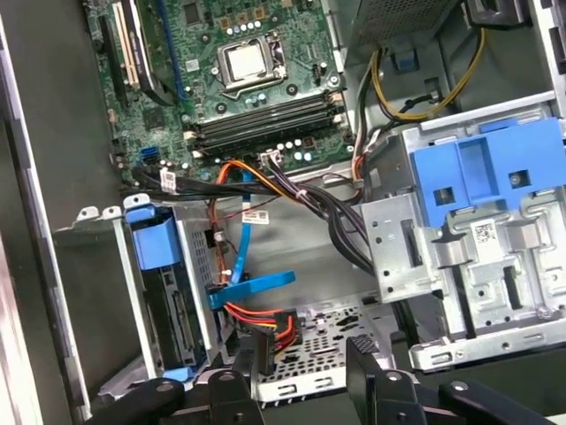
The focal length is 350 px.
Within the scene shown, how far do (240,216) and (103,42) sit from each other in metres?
0.235

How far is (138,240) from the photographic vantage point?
0.738 ft

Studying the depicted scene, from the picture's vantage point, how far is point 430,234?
0.209 metres

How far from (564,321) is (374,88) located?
237 millimetres

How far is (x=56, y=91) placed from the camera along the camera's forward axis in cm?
27.9

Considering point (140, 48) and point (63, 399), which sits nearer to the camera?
point (63, 399)

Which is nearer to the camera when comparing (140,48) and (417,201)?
(417,201)

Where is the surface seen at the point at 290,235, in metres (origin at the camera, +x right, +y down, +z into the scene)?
(0.010, 0.020, 0.378)

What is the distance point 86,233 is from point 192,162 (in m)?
0.126

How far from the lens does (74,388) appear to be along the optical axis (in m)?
0.219

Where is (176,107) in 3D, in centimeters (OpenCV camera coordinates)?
(-11.0, -11.6, 36.7)

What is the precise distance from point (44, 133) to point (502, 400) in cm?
29.4

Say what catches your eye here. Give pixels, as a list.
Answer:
- loose cable plug [265, 327]

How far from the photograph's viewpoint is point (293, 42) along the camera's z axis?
0.360 m

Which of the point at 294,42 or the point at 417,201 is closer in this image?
the point at 417,201

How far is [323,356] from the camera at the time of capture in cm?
25.5

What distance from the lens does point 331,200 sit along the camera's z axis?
0.960 feet

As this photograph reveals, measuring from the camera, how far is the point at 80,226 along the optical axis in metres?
0.235
